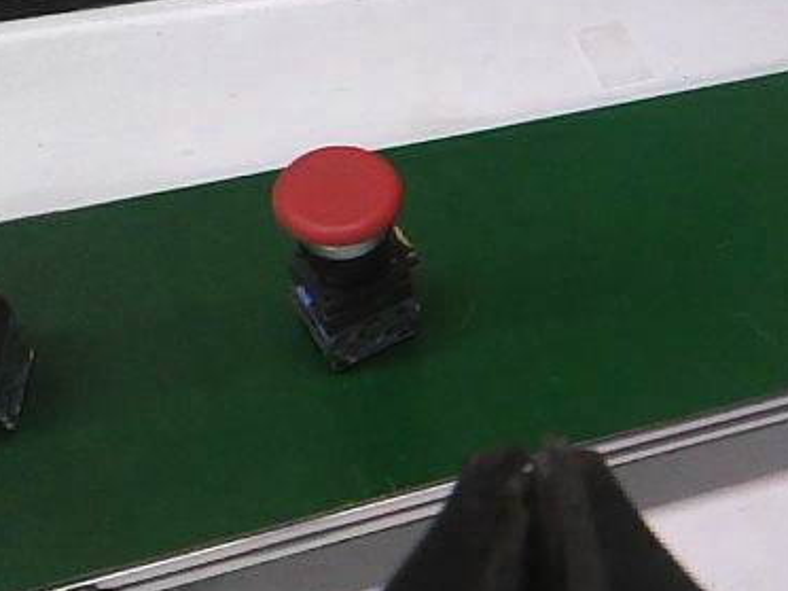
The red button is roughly 38 mm across.
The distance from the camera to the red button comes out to 315 mm.
